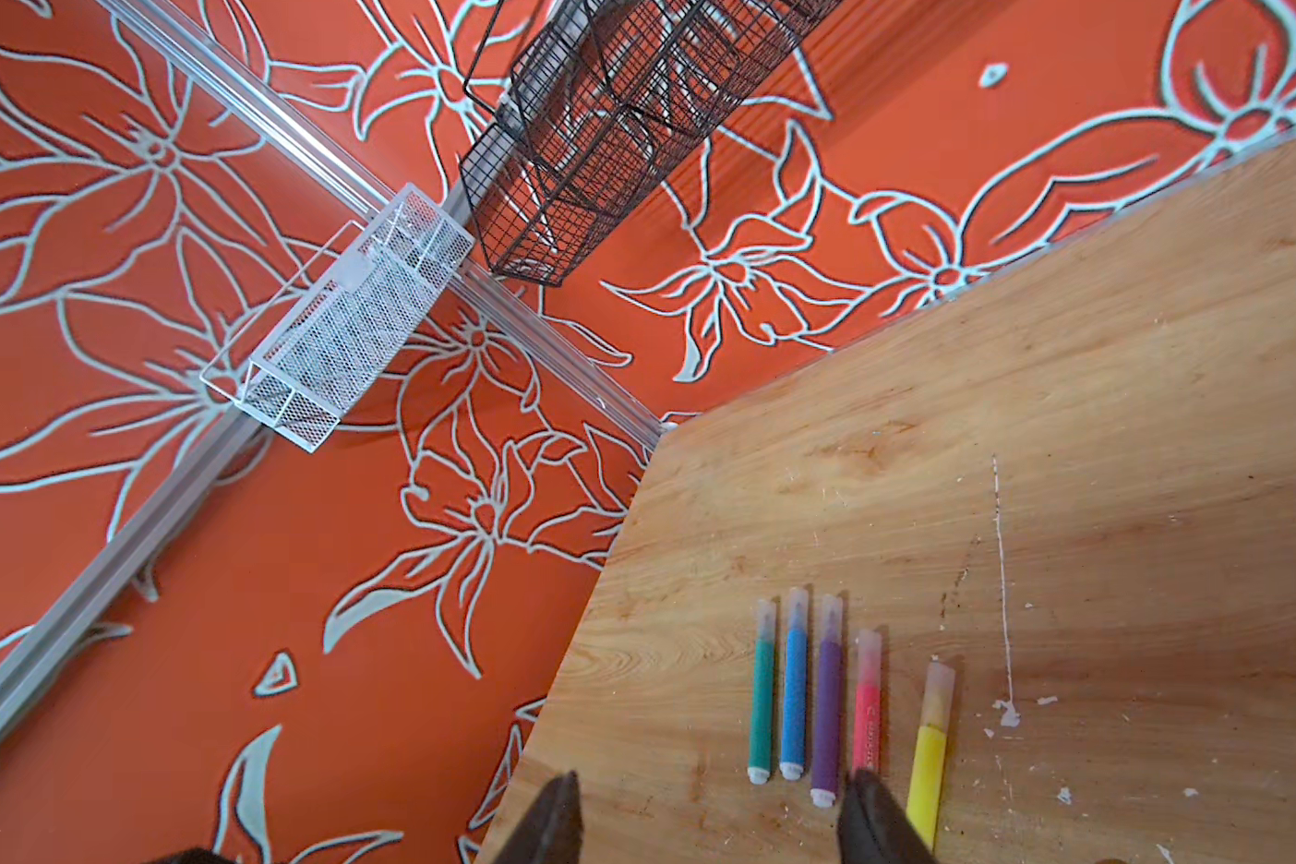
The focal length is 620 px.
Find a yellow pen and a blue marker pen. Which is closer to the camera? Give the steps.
Yellow pen: pixel (938, 688), depth ~ 35.7 cm
Blue marker pen: pixel (797, 595), depth ~ 49.8 cm
Comparison: 35.7 < 49.8
Closer to the camera: yellow pen
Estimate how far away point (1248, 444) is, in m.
0.32
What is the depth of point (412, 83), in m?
0.64
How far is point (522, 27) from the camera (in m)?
0.56
